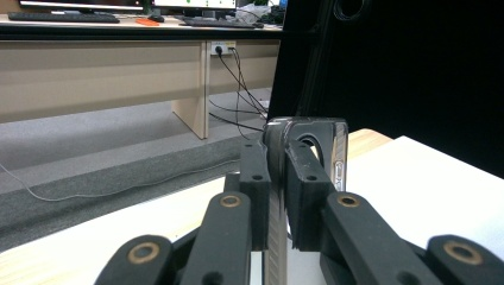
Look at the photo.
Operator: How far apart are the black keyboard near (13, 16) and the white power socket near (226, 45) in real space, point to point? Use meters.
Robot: That's roughly 1.000 meters.
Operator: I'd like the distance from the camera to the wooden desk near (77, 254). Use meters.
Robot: Roughly 0.316 meters from the viewpoint.
